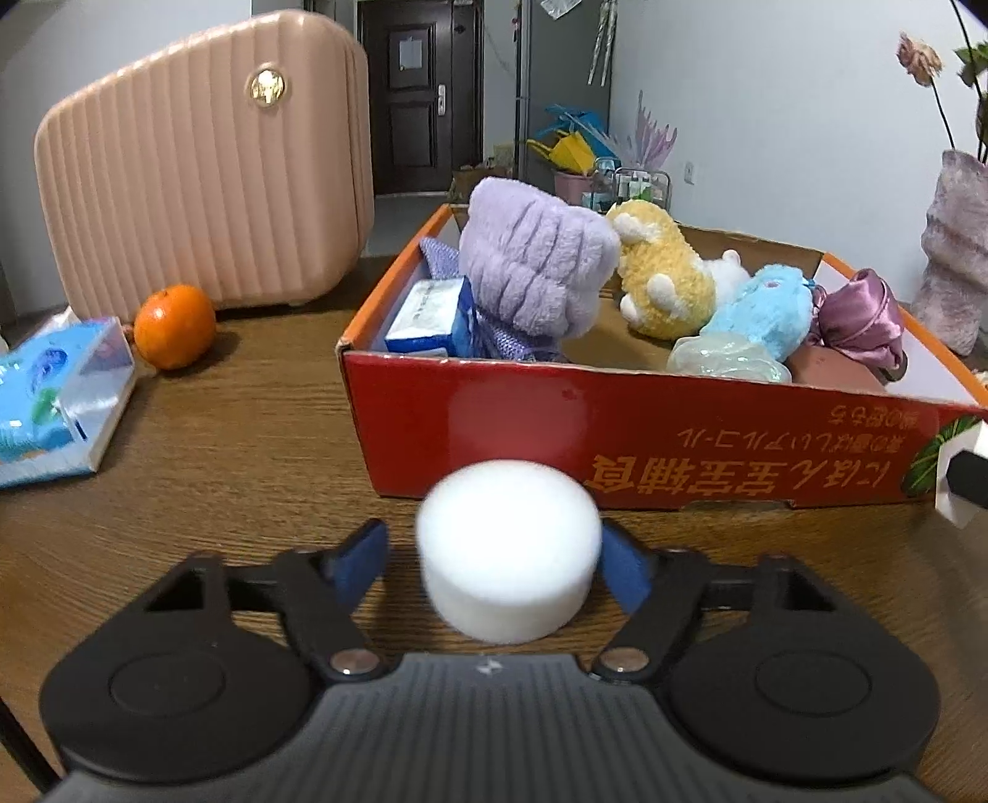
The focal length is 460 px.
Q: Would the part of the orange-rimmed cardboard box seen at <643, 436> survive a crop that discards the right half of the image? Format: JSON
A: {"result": "no"}
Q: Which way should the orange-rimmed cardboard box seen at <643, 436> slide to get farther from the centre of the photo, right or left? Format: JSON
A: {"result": "right"}
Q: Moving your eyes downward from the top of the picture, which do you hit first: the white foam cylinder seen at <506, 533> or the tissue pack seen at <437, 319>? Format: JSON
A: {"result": "the tissue pack"}
